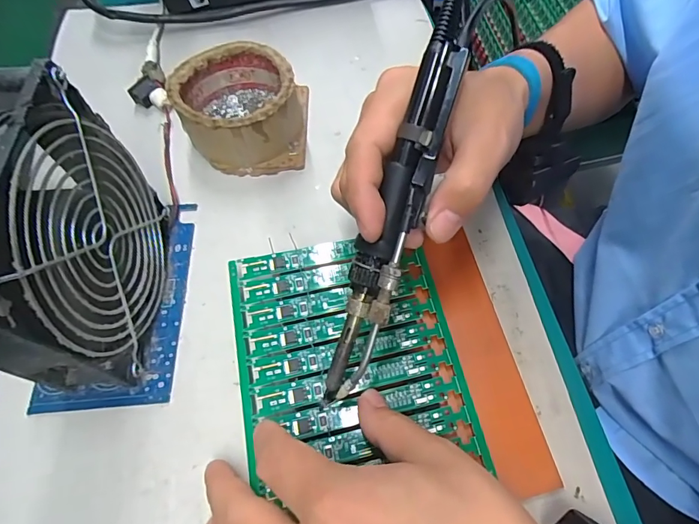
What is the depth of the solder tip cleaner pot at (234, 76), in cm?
31.5
